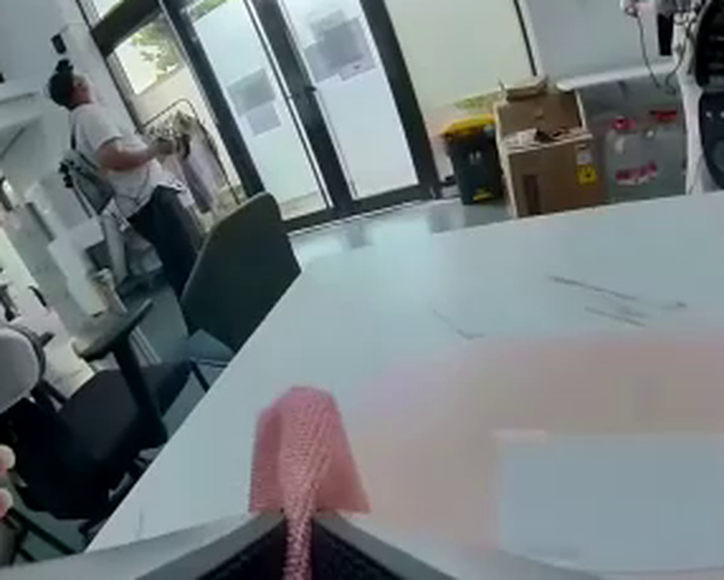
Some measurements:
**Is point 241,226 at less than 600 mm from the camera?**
No.

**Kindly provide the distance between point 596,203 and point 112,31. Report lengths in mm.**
Approximately 4080 mm.

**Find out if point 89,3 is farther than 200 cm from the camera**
Yes.

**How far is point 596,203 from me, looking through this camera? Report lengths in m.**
Approximately 1.888 m.

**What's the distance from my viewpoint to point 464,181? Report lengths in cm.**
Approximately 266.1 cm.

